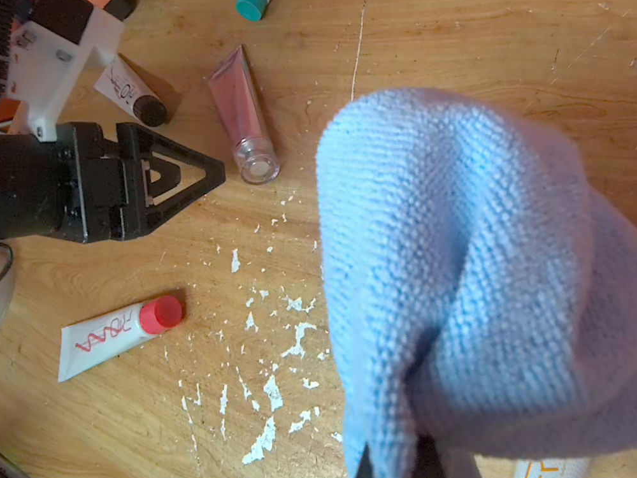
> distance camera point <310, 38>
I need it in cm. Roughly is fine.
41 cm, roughly.
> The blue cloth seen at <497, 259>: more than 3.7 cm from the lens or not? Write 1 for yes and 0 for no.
1
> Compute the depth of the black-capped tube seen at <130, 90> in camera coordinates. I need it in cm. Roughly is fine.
Around 51 cm.
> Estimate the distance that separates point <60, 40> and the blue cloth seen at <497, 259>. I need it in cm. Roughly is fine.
Approximately 31 cm.
